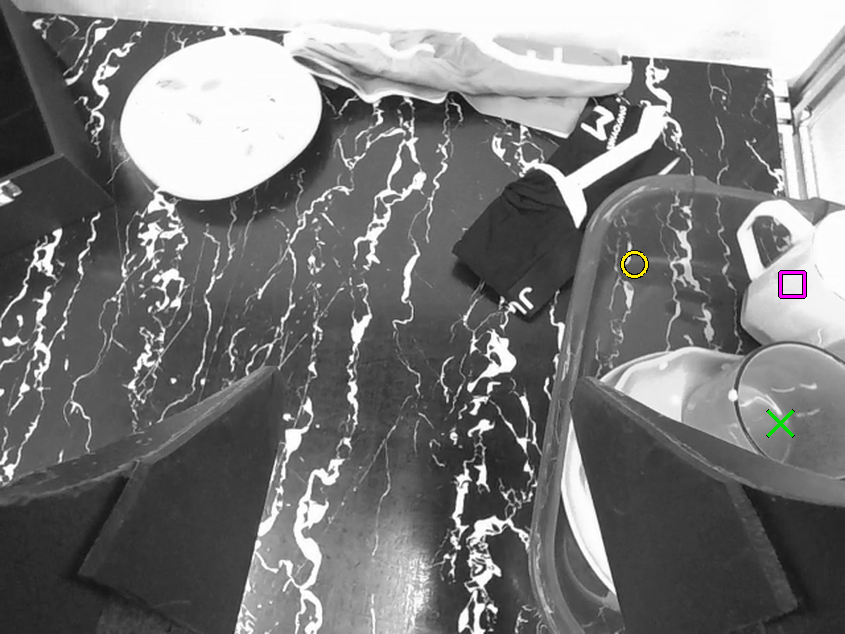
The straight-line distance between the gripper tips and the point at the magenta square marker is 34.5 centimeters.
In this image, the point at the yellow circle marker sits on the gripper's right.
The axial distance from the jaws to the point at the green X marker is 10.7 centimeters.
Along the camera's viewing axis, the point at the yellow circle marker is 47.0 centimeters out.
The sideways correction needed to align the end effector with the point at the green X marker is 26.7 centimeters right.
